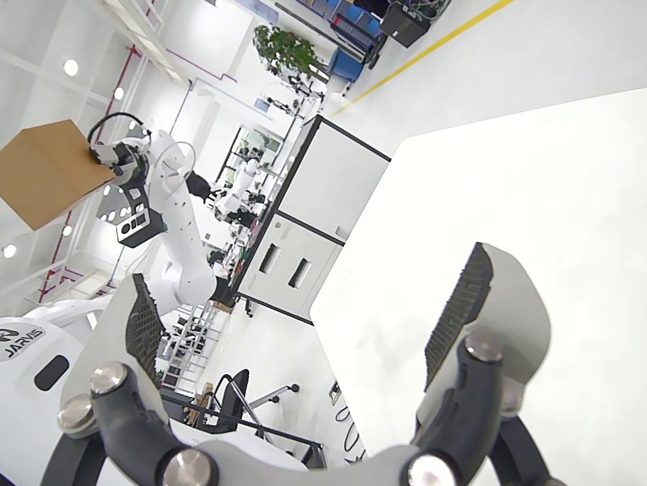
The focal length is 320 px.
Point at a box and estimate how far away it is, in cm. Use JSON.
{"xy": [44, 171], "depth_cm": 31.7}
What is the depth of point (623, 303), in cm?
27.4
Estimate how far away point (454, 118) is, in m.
2.164
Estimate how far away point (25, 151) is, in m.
0.307
